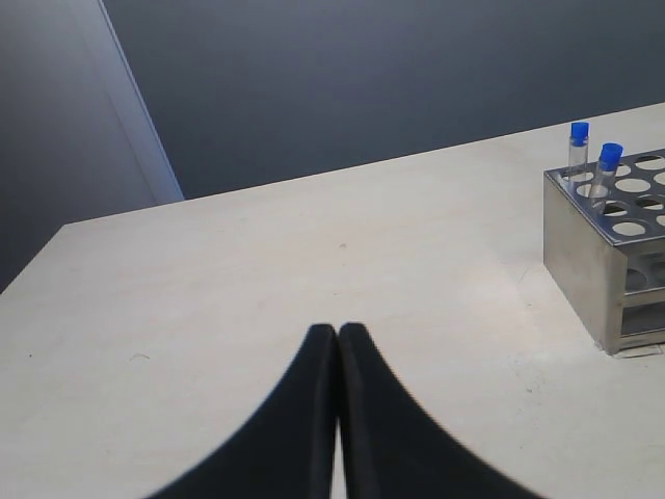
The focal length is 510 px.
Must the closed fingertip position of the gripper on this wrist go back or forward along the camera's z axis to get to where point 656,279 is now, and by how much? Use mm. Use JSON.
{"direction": "forward", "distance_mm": 208}

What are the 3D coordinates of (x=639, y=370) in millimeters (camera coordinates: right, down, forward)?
(199, 93, 333)

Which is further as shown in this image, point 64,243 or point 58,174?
point 58,174

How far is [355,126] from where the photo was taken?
101.0 centimetres

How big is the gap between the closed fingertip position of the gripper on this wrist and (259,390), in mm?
291

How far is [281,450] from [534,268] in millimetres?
419

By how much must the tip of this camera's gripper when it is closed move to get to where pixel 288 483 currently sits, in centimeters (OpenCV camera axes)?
(-0.7, -0.2, -6.0)

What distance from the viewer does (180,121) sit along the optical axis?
99.3cm

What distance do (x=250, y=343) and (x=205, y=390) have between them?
5.5 cm

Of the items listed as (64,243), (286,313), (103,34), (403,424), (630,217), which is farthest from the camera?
(103,34)

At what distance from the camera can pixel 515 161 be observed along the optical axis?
63.2cm

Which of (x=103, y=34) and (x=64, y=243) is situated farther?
(x=103, y=34)

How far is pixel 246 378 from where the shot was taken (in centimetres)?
40.3

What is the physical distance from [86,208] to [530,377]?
95.6 centimetres

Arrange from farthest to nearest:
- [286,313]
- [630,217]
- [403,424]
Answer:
[286,313] > [630,217] > [403,424]

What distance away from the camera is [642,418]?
11.96 inches

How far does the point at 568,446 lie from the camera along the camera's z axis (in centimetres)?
29.9

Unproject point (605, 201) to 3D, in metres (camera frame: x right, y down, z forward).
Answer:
(0.192, -0.018, 0.361)

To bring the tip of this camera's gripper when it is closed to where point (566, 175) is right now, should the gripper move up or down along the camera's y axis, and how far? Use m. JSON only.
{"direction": "up", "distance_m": 0.071}

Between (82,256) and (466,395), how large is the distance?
0.510 m

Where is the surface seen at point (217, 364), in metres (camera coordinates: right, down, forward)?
(-0.093, 0.114, 0.424)

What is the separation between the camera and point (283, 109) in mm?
989

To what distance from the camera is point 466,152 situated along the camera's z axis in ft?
2.242

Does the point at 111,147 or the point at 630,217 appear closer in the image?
the point at 630,217

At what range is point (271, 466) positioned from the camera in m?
0.064

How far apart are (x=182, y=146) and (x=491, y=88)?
2.003ft

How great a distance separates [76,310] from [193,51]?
558 millimetres
